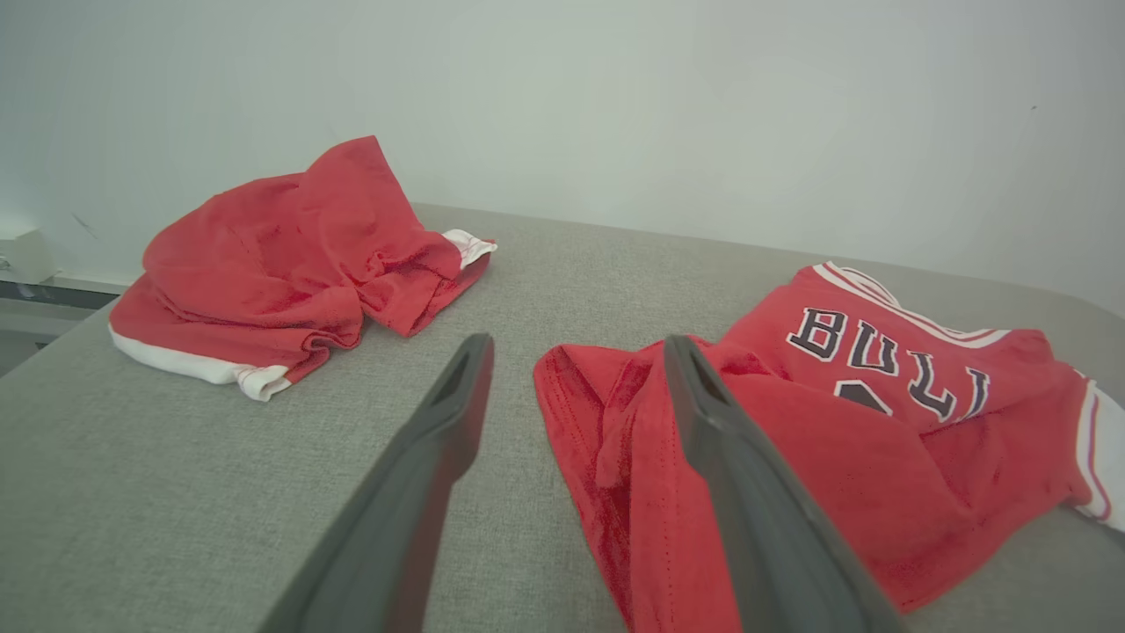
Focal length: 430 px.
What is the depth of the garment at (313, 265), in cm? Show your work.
Physical size ≈ 20.7 cm
Endpoints: (124, 351), (417, 219)
Size in the image = √((417 − 124)² + (351 − 219)²) = 321 px
Depth = focal length × physical size / size in the image = 430 × 20.7 / 321 = 27.7 cm
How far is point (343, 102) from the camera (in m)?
0.582
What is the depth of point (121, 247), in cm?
70.9
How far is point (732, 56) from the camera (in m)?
0.546
